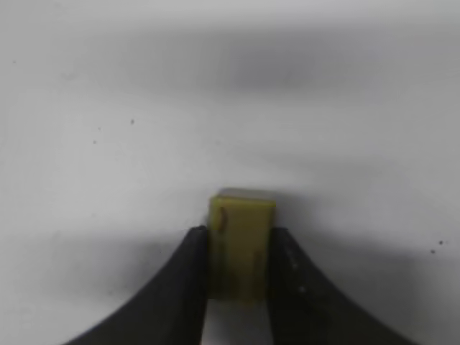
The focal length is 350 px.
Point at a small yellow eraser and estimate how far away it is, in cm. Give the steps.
Pixel: (241, 223)
Opposite edges: (210, 244), (267, 251)
Span in the image = sqrt((267 - 210)**2 + (251 - 244)**2) = 57 px
Actual span ~ 1.8 cm
Distance from the camera = focal length * actual span / span in the image = 350 * 1.8 / 57 = 11.1 cm
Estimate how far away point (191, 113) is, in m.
0.130
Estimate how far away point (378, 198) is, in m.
0.122
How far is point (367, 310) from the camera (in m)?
0.122
